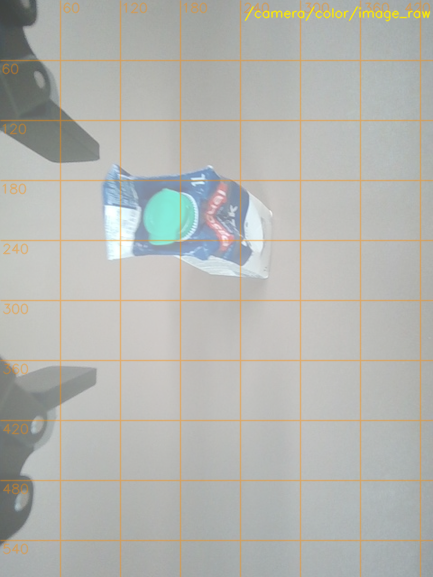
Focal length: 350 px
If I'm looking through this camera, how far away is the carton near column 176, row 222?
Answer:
8.1 inches
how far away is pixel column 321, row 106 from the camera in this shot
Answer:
14.5 inches
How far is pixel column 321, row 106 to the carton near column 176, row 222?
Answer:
10.3 inches
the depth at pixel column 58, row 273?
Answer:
19.2 inches
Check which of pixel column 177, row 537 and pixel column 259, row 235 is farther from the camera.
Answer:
pixel column 177, row 537
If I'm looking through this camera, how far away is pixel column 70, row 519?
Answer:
18.7 inches
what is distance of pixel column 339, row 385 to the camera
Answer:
14.1 inches
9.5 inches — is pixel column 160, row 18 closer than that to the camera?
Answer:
no
